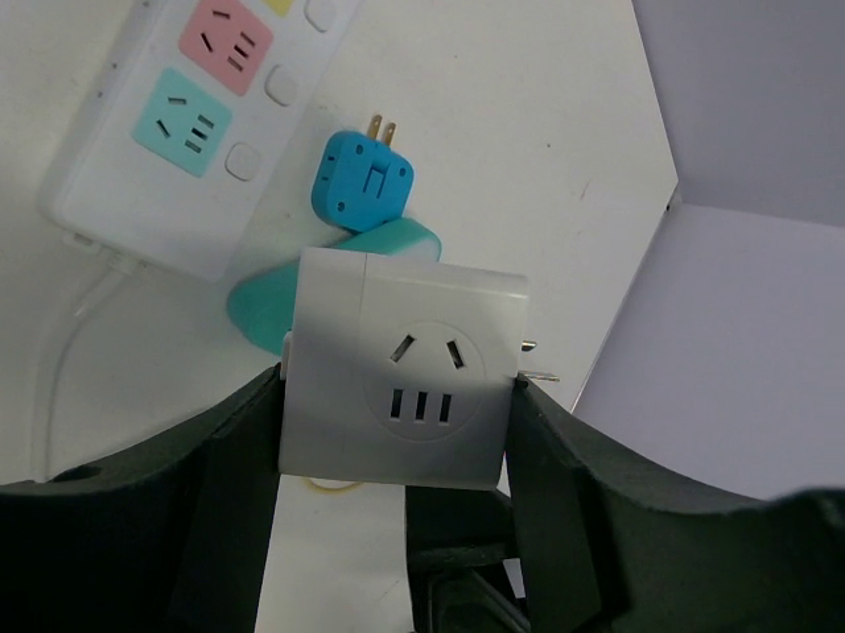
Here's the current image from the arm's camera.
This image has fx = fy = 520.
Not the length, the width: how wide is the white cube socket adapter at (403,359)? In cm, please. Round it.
Roughly 6 centimetres.
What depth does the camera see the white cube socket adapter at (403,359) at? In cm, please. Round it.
Close to 13 centimetres.
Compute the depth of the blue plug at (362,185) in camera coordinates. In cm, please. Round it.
It's 32 centimetres away.
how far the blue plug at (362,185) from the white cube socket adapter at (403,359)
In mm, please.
Straight line: 216 millimetres.
